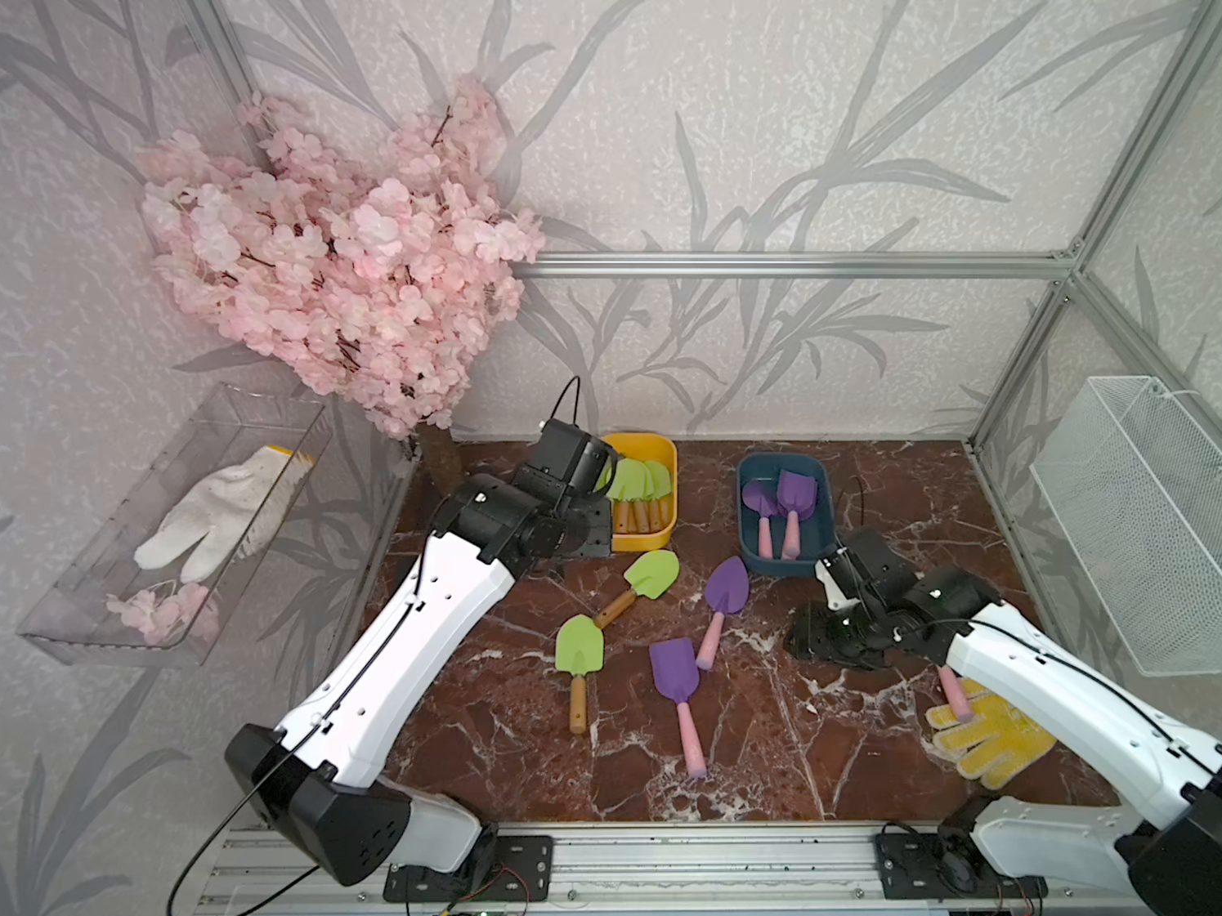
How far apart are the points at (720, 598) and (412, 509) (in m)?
0.600
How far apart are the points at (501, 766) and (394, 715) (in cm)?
46.4
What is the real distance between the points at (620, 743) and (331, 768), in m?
0.517
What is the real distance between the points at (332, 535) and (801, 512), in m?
0.815
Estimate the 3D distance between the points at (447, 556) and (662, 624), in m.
0.561
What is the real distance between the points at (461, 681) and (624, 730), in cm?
26.3
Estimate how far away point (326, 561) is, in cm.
100.5
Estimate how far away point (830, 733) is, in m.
0.860
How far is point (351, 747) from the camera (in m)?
0.399
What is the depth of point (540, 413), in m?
1.230
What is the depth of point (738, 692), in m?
0.902
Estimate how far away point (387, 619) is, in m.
0.440
